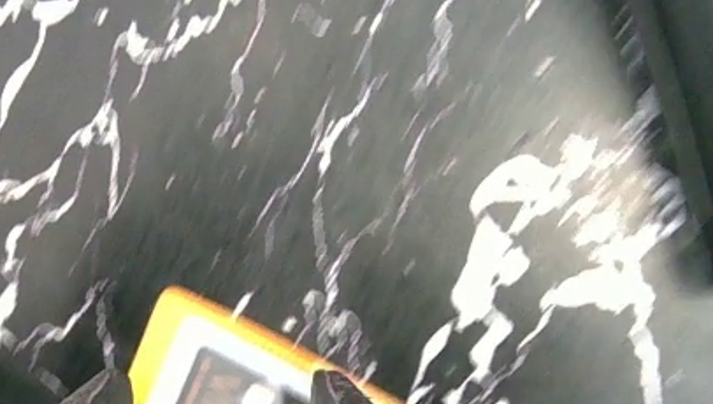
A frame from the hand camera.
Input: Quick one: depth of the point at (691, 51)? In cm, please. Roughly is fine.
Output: 19cm
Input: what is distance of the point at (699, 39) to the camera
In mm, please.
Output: 193mm
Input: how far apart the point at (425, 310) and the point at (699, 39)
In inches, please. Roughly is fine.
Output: 4in
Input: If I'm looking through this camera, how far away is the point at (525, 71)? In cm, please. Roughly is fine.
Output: 24cm
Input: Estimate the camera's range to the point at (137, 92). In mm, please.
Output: 278mm
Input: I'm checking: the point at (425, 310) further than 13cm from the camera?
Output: Yes
